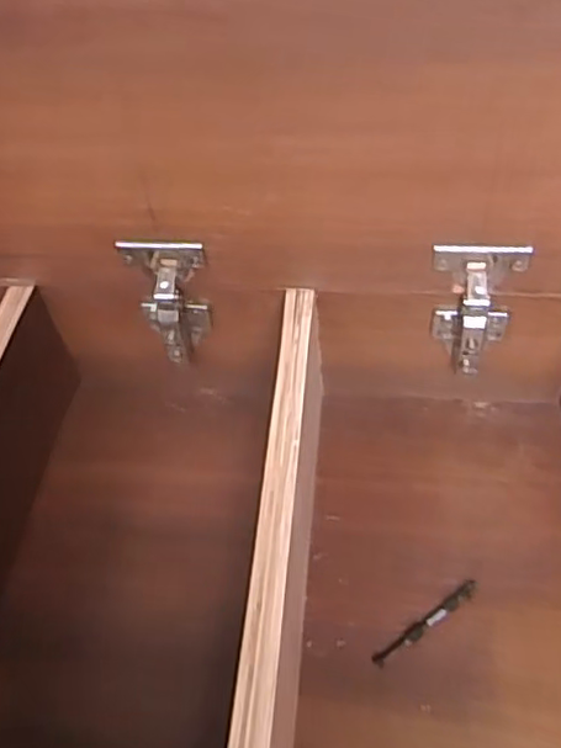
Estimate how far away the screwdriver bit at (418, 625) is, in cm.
47.1
